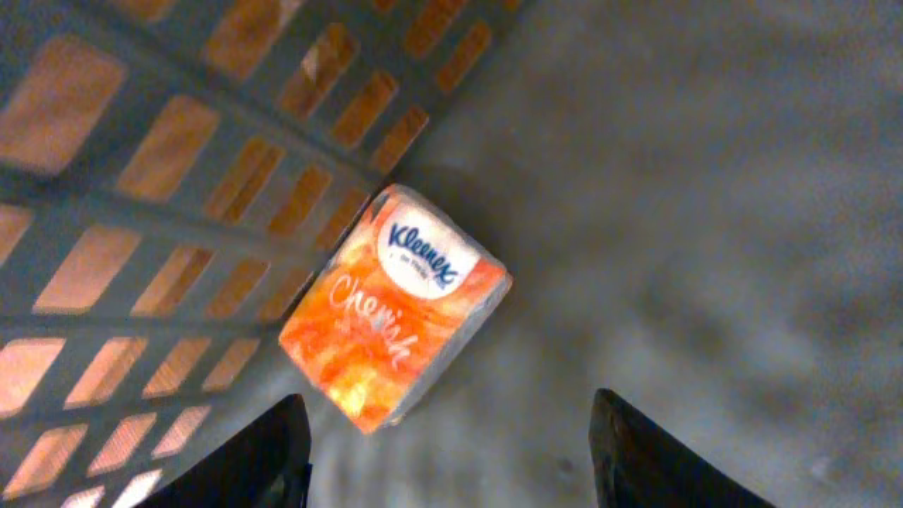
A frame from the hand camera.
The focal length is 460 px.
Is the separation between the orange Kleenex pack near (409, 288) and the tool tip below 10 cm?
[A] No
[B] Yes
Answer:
B
